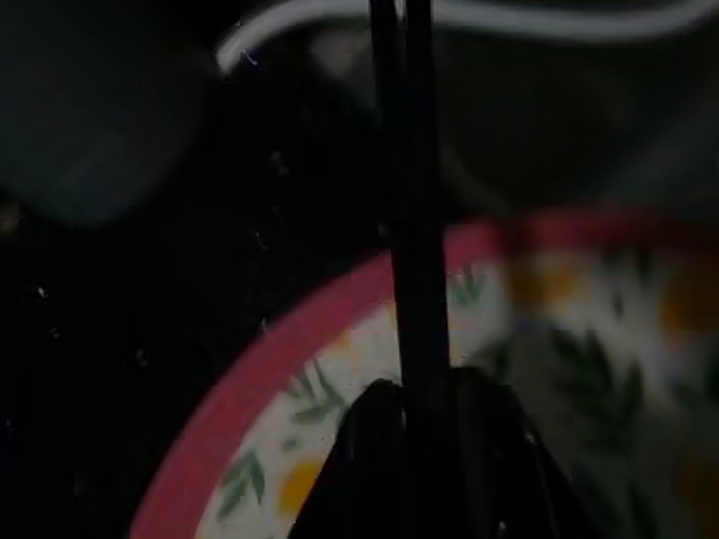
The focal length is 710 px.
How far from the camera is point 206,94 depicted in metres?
0.305

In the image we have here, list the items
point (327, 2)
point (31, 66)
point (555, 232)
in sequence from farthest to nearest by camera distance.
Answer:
point (327, 2) > point (31, 66) > point (555, 232)

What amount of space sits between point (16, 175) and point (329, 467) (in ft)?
0.802

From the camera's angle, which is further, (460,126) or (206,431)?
(460,126)

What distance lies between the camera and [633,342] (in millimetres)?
160

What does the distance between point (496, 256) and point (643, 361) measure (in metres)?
0.046

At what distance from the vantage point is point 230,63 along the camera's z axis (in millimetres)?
323

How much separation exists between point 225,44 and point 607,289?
0.226 metres

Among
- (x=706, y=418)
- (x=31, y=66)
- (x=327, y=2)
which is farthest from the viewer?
(x=327, y=2)

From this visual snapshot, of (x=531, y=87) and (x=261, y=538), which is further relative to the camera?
(x=531, y=87)

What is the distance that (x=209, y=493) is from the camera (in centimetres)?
19.3

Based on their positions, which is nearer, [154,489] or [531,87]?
[154,489]

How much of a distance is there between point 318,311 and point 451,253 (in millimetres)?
42

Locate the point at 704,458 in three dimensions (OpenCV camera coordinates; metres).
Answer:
(0.073, 0.040, 0.143)

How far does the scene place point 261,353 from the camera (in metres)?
0.204

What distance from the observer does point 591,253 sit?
0.563ft

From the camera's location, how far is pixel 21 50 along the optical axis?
244 mm

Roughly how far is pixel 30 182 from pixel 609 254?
0.231m

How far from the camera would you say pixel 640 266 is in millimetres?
164

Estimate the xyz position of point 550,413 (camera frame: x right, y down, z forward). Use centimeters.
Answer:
(4.6, 3.5, 16.6)

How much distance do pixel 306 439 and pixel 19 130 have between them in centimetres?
16.7

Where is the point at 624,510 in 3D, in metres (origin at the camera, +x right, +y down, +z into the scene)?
(0.058, 0.052, 0.147)

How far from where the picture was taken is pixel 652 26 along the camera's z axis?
0.346 metres
